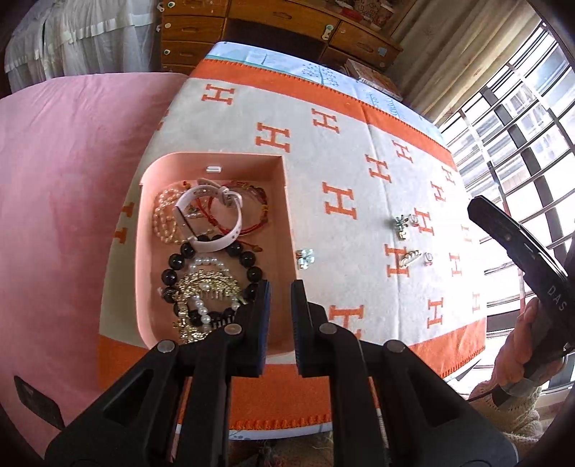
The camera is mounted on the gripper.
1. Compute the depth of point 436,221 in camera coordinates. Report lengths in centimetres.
32.9 centimetres, roughly.
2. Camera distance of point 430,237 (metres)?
It's 0.308 metres away.
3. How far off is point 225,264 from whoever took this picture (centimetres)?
Estimated at 19.8 centimetres.
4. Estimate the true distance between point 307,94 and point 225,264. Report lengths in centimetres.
Straight line: 32.0 centimetres.
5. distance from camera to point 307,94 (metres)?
I'd estimate 0.342 metres.
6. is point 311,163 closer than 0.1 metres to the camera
no
